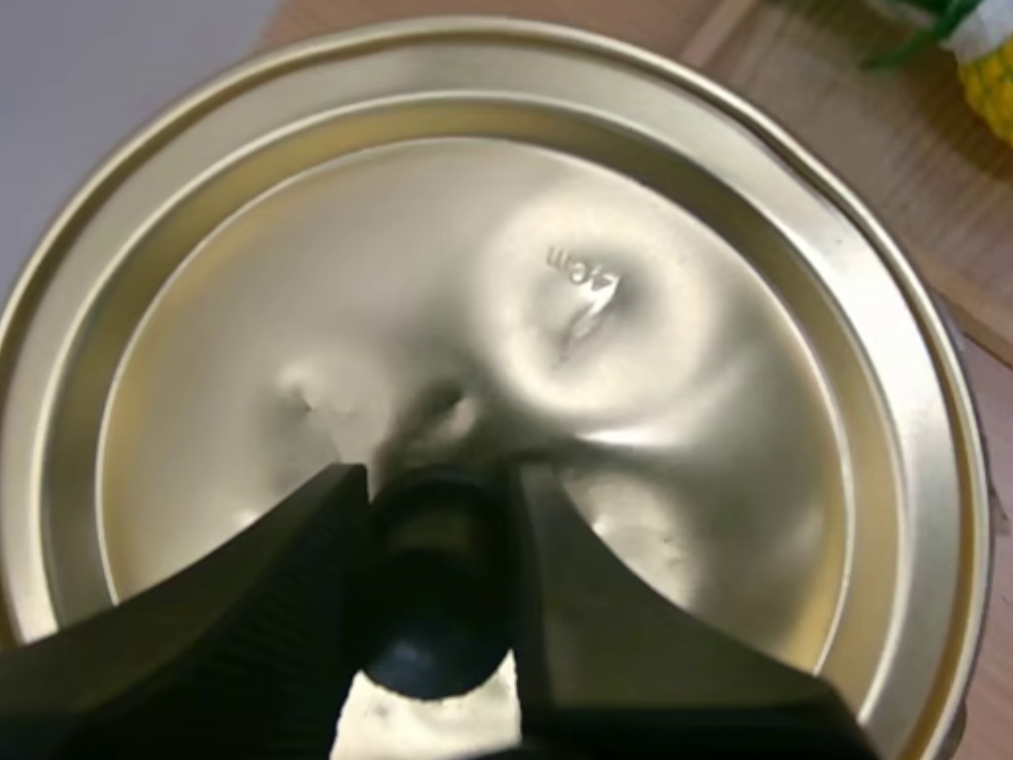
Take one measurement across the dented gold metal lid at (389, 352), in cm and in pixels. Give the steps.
Physical size ≈ 17.6 cm
Edge pixels: (10, 301), (978, 433)
Size in pixels = √((978 − 10)² + (433 − 301)²) = 977 px
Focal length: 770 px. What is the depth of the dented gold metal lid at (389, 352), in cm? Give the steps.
Depth = focal length × physical size ÷ size in pixels = 770 × 17.6 ÷ 977 = 13.9 cm
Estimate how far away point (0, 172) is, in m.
0.303
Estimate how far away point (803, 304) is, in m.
0.136
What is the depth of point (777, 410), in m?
0.138
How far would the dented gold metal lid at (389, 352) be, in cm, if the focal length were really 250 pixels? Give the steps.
Depth = focal length × physical size ÷ size in pixels = 250 × 17.6 ÷ 977 = 4.5 cm
